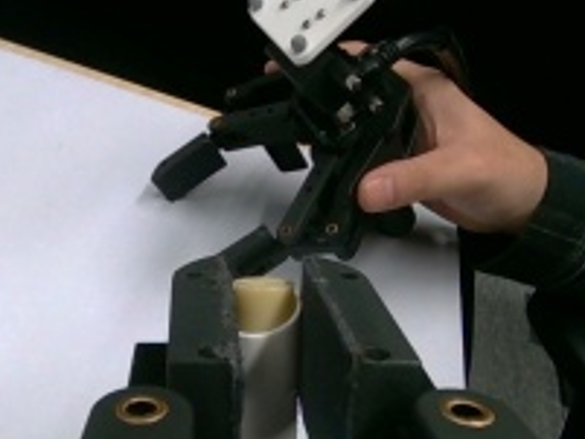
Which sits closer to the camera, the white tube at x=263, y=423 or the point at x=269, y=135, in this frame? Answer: the white tube at x=263, y=423
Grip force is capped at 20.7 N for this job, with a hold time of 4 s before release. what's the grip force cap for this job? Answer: The grip force is capped at 20.7 N.
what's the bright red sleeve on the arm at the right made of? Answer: The sleeve isn't red, it's dark, and I can't tell the material for sure.
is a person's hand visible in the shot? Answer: Yes, on the right.
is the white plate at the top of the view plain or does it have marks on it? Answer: It isn't plain, it has several dark holes or screws dotted across it.
